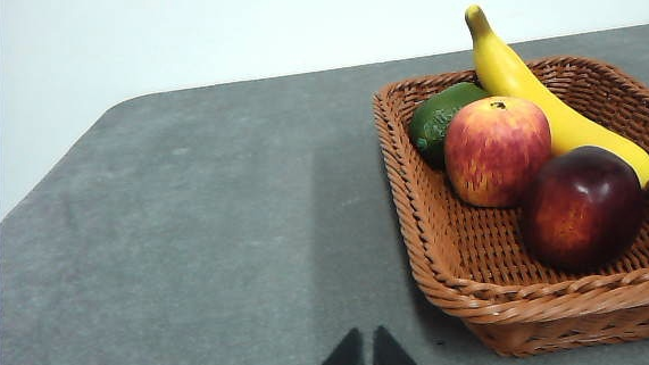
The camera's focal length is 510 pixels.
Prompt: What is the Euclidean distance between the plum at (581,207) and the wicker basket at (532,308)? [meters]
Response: 0.084 m

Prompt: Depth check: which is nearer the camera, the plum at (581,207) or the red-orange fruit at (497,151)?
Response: the plum

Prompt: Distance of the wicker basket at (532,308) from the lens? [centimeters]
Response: 20.5 cm

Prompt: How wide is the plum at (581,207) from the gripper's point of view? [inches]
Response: 2.3 in

